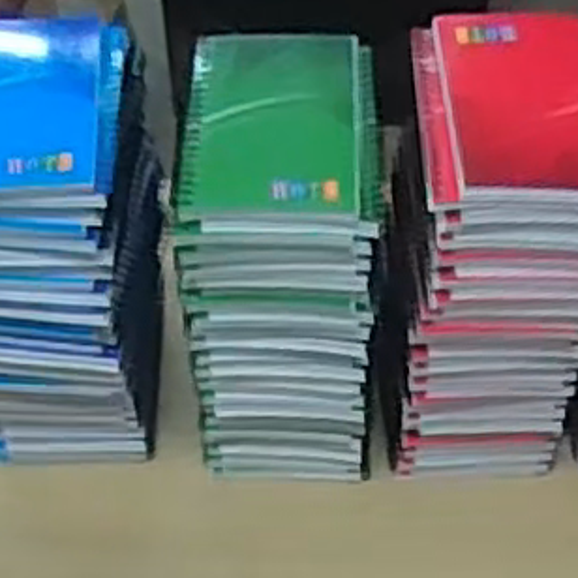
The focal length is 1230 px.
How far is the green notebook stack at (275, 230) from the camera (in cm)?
66.3
